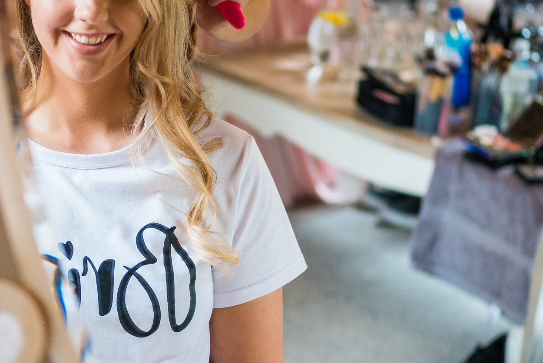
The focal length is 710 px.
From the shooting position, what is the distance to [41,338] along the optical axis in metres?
0.39

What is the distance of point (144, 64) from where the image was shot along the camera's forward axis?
0.47 metres

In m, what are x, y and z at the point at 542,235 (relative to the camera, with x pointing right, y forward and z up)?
(0.55, 1.42, -0.11)

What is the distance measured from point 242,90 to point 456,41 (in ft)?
2.36

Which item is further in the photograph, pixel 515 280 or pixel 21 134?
pixel 515 280

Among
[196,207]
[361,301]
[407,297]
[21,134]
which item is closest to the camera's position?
[21,134]

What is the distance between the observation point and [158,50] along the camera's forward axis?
0.47 metres

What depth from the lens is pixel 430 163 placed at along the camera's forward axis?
1602mm

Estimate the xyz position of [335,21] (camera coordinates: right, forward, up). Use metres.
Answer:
(0.15, 1.68, 0.39)

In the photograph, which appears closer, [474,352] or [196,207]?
[196,207]

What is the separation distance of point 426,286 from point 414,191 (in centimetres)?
23

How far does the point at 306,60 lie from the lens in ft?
5.60

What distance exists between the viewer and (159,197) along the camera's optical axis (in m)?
0.49

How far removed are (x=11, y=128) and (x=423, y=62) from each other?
1412 mm

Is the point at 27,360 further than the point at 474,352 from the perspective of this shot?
No

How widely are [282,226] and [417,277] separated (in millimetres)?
1237

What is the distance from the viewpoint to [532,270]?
1448 millimetres

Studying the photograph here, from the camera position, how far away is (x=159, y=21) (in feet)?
1.49

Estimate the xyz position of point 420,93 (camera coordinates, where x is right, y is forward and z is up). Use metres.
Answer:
(0.34, 1.61, 0.20)

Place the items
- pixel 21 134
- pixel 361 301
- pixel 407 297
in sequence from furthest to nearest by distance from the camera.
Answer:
1. pixel 407 297
2. pixel 361 301
3. pixel 21 134

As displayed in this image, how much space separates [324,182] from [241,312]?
947mm

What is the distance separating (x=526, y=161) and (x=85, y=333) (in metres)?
1.29

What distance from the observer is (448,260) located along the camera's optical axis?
1.63 metres
